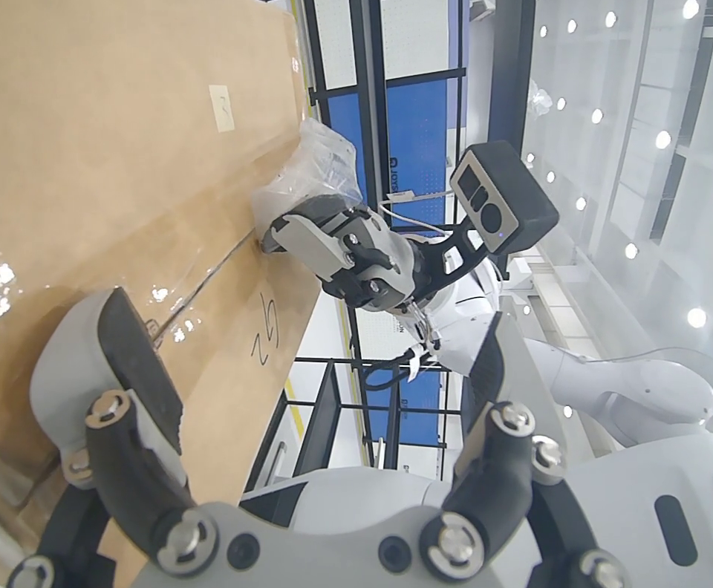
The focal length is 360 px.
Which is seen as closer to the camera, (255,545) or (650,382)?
(255,545)

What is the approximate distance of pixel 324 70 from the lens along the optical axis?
106.27 inches

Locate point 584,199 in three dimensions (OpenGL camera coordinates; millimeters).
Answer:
(3413, 1420, -5587)

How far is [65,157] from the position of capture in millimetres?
101

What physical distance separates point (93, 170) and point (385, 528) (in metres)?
0.136

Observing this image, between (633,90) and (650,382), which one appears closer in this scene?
(650,382)

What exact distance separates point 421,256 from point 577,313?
18.964 ft

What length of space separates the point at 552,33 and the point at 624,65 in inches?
38.38

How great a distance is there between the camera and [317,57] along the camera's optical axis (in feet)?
8.644

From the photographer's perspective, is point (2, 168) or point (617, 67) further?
point (617, 67)

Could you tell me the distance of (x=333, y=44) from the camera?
2.598 metres

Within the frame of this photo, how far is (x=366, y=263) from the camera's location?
231mm

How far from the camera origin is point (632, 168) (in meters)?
4.709

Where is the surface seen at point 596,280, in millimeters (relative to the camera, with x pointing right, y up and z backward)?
(3365, 193, -5237)

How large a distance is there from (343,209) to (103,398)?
0.655ft

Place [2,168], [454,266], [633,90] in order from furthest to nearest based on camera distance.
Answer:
[633,90]
[454,266]
[2,168]

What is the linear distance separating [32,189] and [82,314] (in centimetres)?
4.1

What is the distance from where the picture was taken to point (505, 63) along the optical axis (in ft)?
2.788

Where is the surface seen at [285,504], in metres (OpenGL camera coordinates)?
(-0.118, -0.354, -0.575)

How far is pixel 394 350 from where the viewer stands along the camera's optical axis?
3834 mm

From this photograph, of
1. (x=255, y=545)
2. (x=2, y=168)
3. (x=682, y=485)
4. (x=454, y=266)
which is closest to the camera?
(x=255, y=545)

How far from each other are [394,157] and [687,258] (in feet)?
11.903

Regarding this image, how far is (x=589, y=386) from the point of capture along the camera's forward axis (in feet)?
1.863
